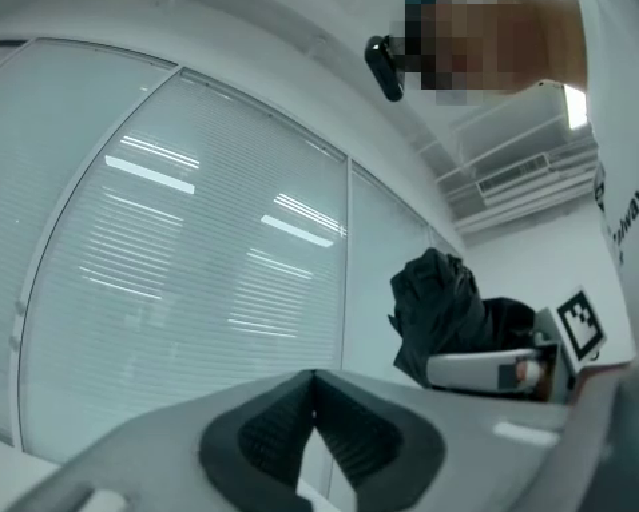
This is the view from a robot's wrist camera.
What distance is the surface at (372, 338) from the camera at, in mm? From where the picture was taken, the surface at (372, 338) is about 1144 millimetres away.
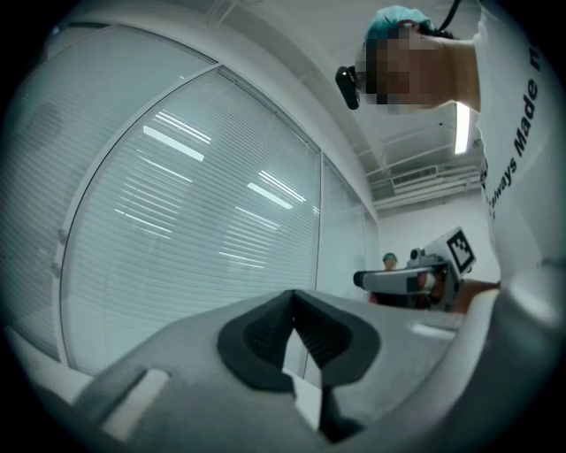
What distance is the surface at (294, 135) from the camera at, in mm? From where the picture was taken, the surface at (294, 135) is about 1122 millimetres away.
